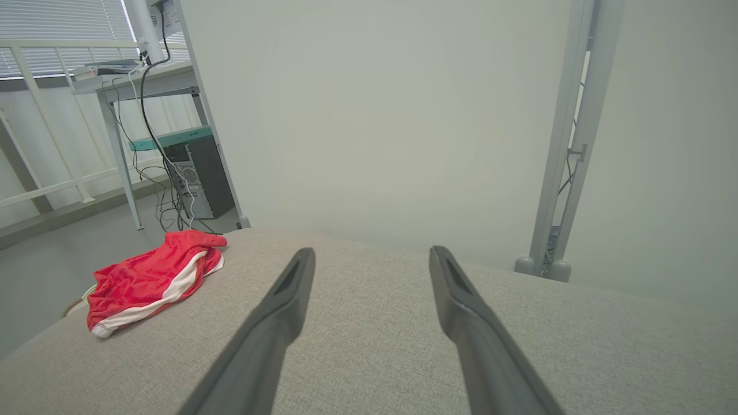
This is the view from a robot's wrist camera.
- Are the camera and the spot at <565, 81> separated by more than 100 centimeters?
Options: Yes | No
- No
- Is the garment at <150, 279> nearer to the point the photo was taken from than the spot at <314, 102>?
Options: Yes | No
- Yes
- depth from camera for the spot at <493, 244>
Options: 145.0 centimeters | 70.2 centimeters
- 70.2 centimeters
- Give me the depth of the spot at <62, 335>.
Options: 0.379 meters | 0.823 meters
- 0.379 meters
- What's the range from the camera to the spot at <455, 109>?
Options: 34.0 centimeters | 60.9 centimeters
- 60.9 centimeters
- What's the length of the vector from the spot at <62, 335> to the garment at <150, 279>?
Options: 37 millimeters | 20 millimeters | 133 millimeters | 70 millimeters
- 133 millimeters
